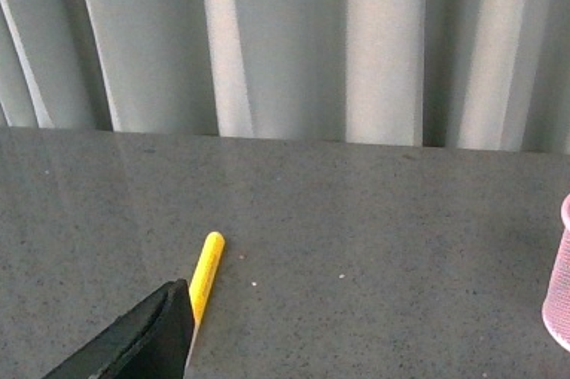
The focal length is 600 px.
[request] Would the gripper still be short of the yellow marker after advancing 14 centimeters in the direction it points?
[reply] yep
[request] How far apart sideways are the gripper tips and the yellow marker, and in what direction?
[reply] 13.3 centimeters left
